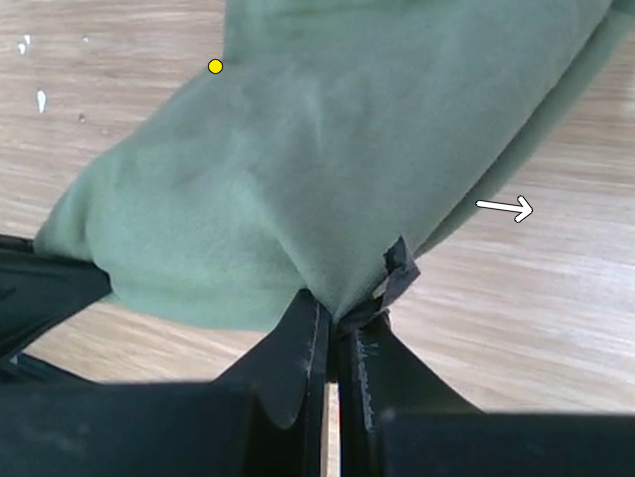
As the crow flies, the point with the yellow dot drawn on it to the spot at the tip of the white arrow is 18.7 cm.
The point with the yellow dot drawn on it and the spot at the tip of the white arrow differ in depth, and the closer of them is the spot at the tip of the white arrow.
